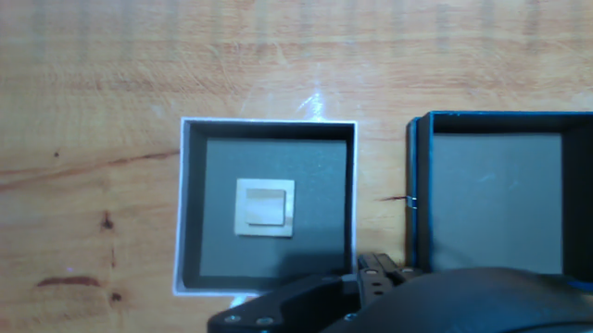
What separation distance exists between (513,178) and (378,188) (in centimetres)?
13.0

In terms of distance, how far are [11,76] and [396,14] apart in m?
0.39

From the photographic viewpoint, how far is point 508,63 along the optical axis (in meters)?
0.42

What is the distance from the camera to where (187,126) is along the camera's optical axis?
35.3cm

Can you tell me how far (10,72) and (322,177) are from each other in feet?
1.09

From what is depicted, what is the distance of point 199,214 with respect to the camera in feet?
1.30

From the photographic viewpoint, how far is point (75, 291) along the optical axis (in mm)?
413

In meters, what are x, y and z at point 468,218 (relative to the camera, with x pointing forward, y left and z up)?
(0.408, -0.161, -0.049)

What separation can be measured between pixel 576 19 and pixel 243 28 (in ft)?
1.10

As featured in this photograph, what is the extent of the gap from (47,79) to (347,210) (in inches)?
12.87

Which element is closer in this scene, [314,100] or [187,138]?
[187,138]

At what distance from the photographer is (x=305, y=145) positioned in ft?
1.35

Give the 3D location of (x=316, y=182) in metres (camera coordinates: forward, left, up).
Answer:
(0.411, -0.014, -0.014)

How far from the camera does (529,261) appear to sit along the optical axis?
1.330ft

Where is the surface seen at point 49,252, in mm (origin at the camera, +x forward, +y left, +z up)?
(415, 250, -84)

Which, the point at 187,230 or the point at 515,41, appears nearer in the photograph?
the point at 187,230

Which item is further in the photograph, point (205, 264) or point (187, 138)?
point (205, 264)

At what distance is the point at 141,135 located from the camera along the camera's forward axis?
0.42 metres

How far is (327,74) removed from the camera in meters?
0.42

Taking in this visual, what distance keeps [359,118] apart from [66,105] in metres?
0.29

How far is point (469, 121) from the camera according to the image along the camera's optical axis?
37.0cm
